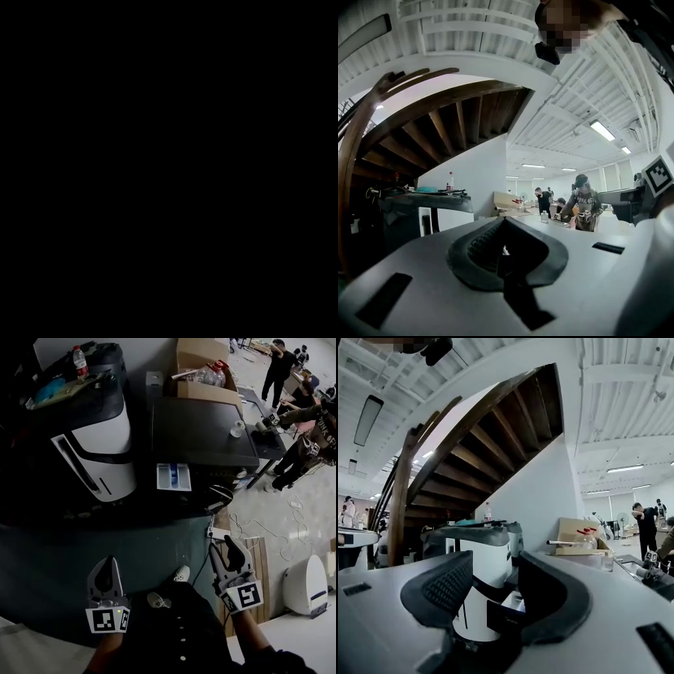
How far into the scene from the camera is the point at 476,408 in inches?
34.39

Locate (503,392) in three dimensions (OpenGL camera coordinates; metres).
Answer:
(-0.003, 0.956, -0.779)

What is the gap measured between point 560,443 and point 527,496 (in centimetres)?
106.3

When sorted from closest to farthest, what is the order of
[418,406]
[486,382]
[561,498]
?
[486,382]
[418,406]
[561,498]

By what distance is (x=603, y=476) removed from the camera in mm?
3402

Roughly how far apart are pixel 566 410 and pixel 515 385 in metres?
0.775

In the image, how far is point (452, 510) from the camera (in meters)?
1.899

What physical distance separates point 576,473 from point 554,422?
1068 mm

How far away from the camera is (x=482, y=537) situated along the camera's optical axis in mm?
783

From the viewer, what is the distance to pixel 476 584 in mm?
702

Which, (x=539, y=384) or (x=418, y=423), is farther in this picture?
(x=418, y=423)

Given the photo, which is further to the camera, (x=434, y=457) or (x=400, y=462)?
(x=400, y=462)

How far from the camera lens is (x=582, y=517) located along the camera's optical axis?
6.569 ft

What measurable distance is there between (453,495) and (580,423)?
2.059 m

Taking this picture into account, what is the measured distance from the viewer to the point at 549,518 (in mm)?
1847

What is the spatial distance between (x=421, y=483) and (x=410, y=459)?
0.486m

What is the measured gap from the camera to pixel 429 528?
152.5 centimetres

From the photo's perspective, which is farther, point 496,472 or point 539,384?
point 496,472

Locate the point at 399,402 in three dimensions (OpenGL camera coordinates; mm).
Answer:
(-1414, 1366, -926)

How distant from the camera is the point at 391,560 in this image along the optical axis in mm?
990

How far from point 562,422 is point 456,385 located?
1453 millimetres

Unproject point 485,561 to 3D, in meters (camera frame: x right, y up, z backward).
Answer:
(-0.123, -0.350, -0.737)

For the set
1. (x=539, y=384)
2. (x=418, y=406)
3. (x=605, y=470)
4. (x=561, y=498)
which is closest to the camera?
(x=539, y=384)
